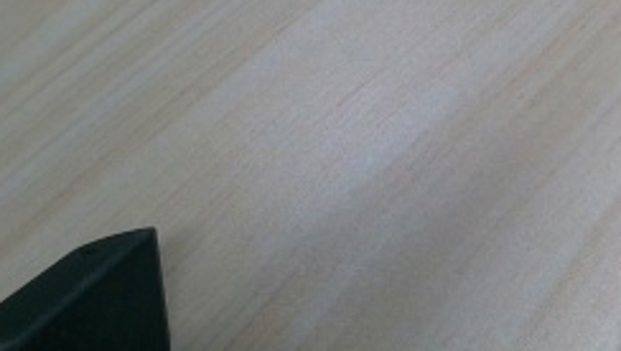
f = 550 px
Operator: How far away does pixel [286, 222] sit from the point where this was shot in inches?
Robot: 4.3
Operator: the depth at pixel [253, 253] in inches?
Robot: 4.2
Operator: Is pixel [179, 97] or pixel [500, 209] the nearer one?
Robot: pixel [500, 209]
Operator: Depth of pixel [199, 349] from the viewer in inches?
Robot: 3.9
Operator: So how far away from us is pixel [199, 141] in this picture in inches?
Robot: 4.8
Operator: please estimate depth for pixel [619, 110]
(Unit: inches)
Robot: 4.5
